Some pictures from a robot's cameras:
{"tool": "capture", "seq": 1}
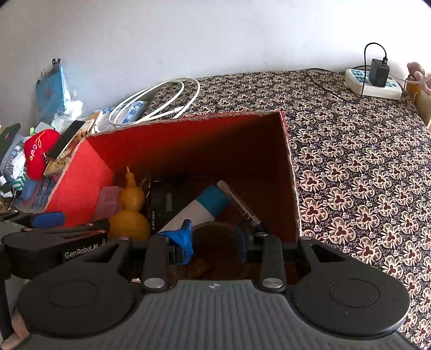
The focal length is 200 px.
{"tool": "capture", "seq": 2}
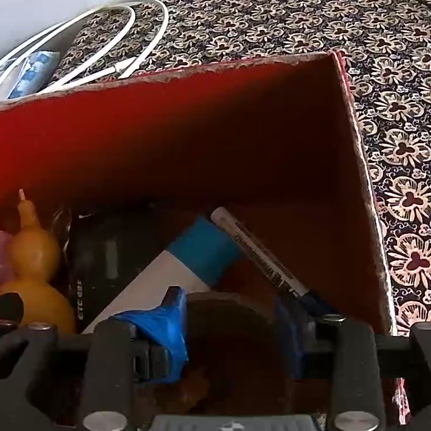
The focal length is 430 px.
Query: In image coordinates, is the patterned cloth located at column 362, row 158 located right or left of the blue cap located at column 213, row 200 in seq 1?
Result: Right.
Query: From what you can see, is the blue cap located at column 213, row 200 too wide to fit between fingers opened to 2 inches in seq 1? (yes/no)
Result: No.
